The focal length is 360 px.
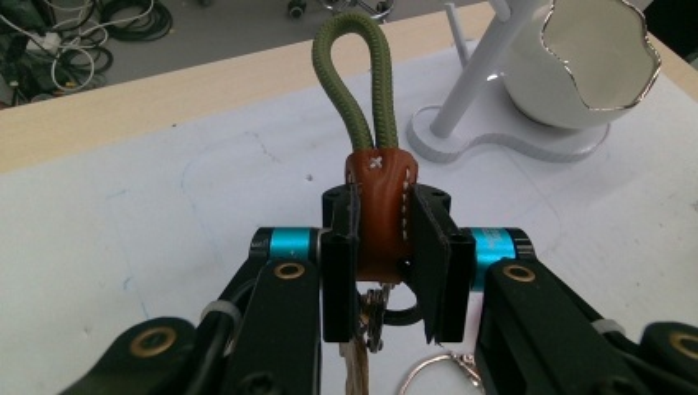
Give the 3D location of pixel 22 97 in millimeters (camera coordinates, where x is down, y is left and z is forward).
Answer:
(-271, 890, 965)

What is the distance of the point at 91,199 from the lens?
256 mm

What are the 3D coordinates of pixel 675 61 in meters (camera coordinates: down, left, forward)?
(-0.205, -0.493, 0.536)

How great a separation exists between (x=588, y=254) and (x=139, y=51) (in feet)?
4.426

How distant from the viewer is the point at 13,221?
0.786ft

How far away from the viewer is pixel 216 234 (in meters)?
0.261

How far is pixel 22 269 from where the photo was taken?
22.7 centimetres

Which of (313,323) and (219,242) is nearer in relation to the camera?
(313,323)

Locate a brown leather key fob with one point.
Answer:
[379,204]

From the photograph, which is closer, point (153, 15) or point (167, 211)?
point (167, 211)

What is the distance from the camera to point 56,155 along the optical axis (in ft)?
0.889

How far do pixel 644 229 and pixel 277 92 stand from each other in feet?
1.253

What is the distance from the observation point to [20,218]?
0.793 ft

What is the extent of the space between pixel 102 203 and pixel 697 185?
1.869 ft

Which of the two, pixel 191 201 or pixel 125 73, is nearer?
pixel 191 201

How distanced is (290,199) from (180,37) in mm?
1223

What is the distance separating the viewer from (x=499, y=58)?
10.06 inches

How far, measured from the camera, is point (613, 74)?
0.350m
